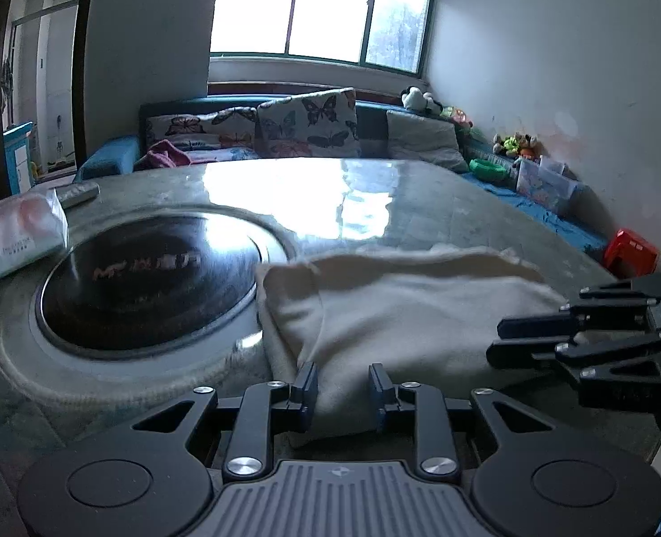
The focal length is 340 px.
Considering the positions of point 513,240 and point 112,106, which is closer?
point 513,240

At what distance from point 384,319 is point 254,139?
1.730 metres

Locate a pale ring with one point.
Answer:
(147, 279)

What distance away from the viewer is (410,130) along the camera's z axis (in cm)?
207.0

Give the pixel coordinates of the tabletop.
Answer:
(452,207)

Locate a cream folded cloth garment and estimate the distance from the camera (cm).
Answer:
(407, 315), 22.1 cm

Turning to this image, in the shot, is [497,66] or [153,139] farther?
[497,66]

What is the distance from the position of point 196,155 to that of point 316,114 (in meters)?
0.736

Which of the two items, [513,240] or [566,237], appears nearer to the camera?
[513,240]

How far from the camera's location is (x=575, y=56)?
1415 millimetres

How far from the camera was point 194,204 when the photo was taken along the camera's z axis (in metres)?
0.402

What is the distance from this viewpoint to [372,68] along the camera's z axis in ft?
8.588

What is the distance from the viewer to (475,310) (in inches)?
9.31

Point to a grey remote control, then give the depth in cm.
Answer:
[78, 194], 38.1 cm

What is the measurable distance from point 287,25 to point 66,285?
2780 millimetres

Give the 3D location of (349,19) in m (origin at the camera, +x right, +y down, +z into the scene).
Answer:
(0.144, -2.176, 2.312)

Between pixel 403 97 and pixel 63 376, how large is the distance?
2.609m

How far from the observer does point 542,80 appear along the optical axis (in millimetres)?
1722

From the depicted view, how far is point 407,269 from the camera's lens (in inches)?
10.92

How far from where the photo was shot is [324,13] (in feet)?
7.241

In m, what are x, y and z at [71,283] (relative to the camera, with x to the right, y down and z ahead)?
(-0.239, 0.010, 0.240)
